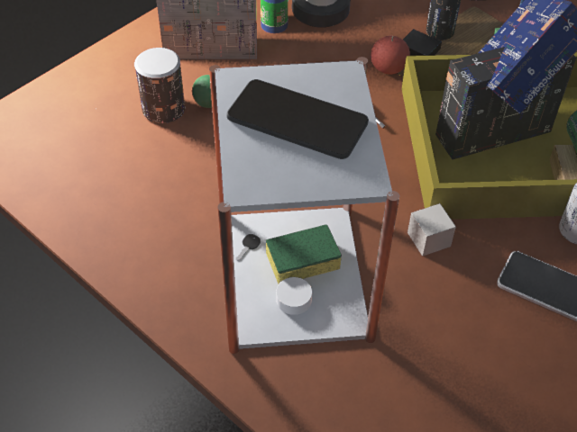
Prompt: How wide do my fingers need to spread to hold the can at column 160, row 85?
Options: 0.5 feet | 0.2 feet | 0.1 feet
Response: 0.2 feet

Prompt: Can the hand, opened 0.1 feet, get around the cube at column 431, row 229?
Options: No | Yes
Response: No

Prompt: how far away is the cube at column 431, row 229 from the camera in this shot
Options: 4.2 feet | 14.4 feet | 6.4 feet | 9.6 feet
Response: 4.2 feet

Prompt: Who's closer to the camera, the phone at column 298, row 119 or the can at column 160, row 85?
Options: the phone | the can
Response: the phone

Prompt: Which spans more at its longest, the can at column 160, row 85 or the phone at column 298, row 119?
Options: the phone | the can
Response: the phone

